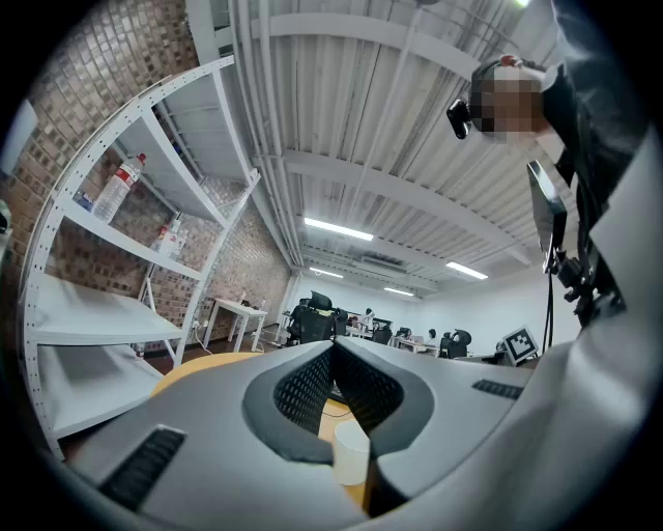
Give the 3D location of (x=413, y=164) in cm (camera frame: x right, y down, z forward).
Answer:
(98.7, -124.6, 159.3)

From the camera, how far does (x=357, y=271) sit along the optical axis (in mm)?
4545

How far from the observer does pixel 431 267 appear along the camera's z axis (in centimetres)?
334.2

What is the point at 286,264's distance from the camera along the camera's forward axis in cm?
482.7

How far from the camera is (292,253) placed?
14.210ft

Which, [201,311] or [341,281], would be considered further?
[341,281]

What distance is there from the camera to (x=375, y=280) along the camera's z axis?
460.9 centimetres

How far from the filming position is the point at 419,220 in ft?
8.11

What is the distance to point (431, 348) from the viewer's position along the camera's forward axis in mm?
3152

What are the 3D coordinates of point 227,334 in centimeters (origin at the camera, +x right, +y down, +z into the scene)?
(-183.0, 118.7, 228.1)

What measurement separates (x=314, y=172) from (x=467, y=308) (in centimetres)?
468.7

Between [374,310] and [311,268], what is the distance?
229.5 cm

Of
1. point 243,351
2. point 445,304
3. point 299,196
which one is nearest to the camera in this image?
point 243,351

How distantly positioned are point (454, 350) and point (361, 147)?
2.40 meters

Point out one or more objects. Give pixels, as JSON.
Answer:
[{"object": "cup", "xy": [350, 454]}]

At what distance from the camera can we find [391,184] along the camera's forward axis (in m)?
1.81

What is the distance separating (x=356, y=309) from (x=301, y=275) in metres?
1.95

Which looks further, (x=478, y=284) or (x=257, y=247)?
(x=478, y=284)
